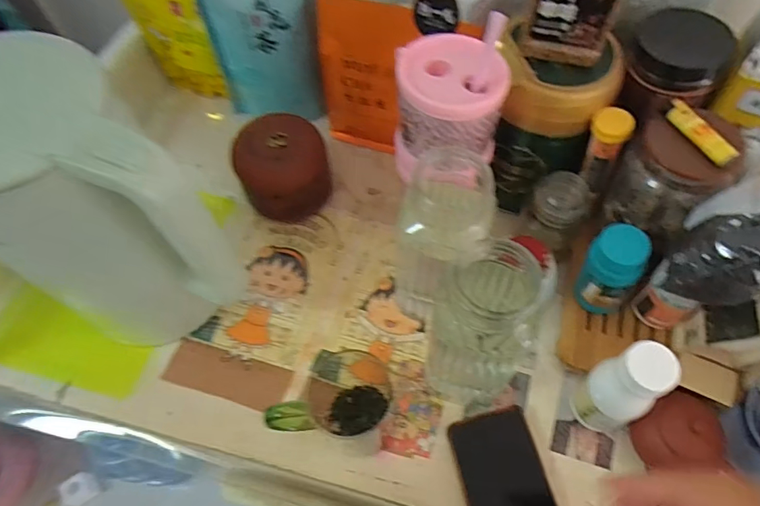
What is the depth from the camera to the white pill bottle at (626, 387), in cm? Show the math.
Edge pixels: (574, 416), (677, 357)
Actual span across the view: about 10.3 cm
Span in pixels = sqrt((677 - 574)^2 + (416 - 357)^2) = 119 px
Focal length: about 480 px
Distance = focal length * actual span / span in pixels = 480 * 10.3 / 119 = 41.5 cm
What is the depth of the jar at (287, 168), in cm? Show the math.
Edge pixels: (281, 113), (281, 222)
Actual span across the view: about 12.4 cm
Span in pixels = 222 - 113 = 109 px
Distance = focal length * actual span / span in pixels = 480 * 12.4 / 109 = 54.6 cm
